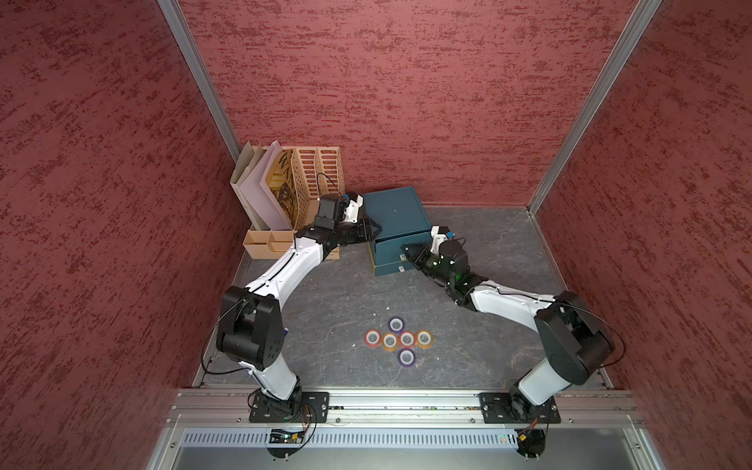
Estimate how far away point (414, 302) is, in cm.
95.5
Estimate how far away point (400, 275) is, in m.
1.013
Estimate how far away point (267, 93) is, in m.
0.896
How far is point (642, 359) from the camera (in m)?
0.742
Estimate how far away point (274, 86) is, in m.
0.879
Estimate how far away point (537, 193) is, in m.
1.193
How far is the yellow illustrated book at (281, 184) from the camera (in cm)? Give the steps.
Opposite edges: (278, 153), (284, 216)
True size ≈ 22.4 cm
Apparent size = √((284 - 278)² + (216 - 153)²) = 63 px
Focal length ≈ 280 px
Distance = focal length × true size / apparent size = 280 × 22.4 / 63 = 99.6 cm
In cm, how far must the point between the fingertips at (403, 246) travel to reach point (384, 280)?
19.0
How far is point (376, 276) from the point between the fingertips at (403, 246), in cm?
19.3
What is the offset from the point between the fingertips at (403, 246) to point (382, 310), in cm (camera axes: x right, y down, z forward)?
-6.6, 21.5, 6.4
